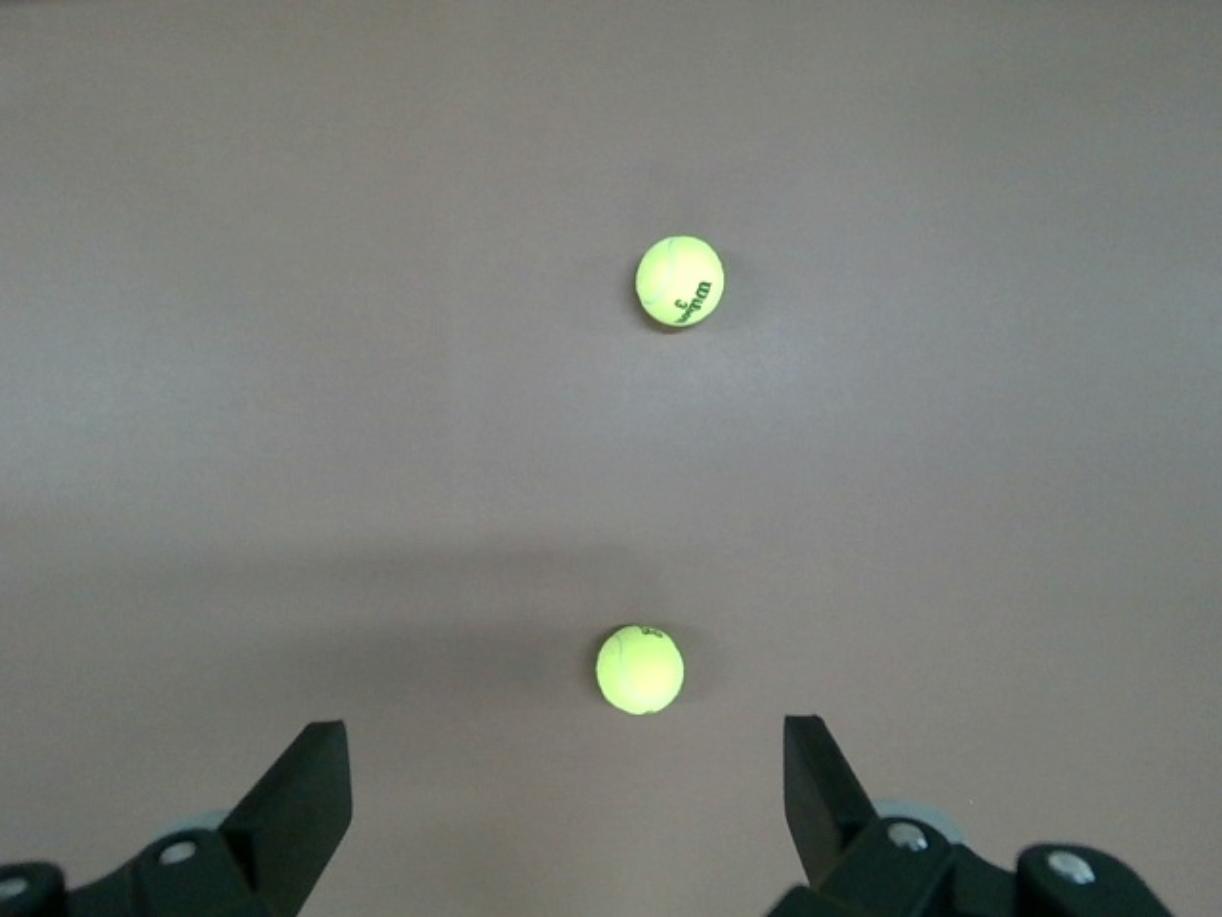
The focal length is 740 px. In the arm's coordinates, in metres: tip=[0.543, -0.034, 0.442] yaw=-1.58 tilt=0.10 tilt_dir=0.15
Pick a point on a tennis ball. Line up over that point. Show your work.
Tennis ball: at (638, 667)
Spot straight below the gripper: (606, 525)
Error right in the image: about 0.023 m
Error up in the image: about -0.101 m
Image right, in the arm's axes = (cos(yaw), sin(yaw)) = (cos(-1.58), sin(-1.58)) = (-0.009, -1.000)
Image up, in the arm's axes = (-sin(yaw), cos(yaw)) = (1.000, -0.009)
Move = error right * image right + error up * image up = 0.023 * (-0.009, -1.000) + (-0.101) * (1.000, -0.009) = (-0.101, -0.022) m
Goal = tip + move = (0.543, -0.034) + (-0.101, -0.022) = (0.442, -0.056) m
Distance to move = sqrt((-0.101)^2 + (-0.022)^2) = 0.103 m
Lined up to begin with (within 0.02 m)? 0.103 >= 0.02, so no
